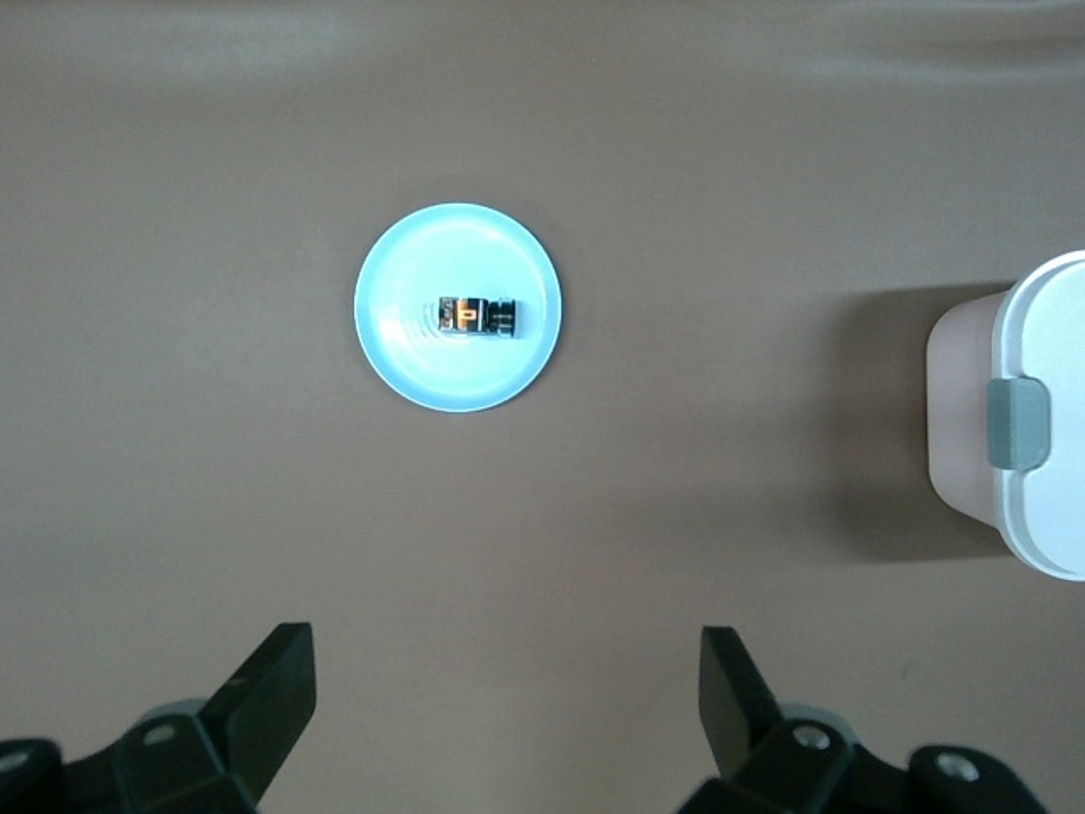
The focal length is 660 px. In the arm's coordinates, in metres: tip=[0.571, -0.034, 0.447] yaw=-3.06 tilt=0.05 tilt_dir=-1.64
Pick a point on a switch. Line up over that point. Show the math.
Switch: pixel (477, 314)
Going straight down, the gripper lands at: (534, 464)
Error right in the picture ≈ -0.047 m
Error up in the picture ≈ 0.135 m
Picture right, in the arm's axes = (cos(yaw), sin(yaw)) = (cos(-3.06), sin(-3.06)) = (-0.997, -0.082)
Picture up, in the arm's axes = (-sin(yaw), cos(yaw)) = (0.082, -0.997)
Move = error right × picture right + error up × picture up = -0.047 × (-0.997, -0.082) + 0.135 × (0.082, -0.997) = (0.058, -0.131) m
Target = tip + move = (0.571, -0.034) + (0.058, -0.131) = (0.629, -0.165) m
Length of the move = √(0.058² + (-0.131)²) = 0.143 m
Lined up before moving (within 0.02 m)? 0.143 ≥ 0.02, so no
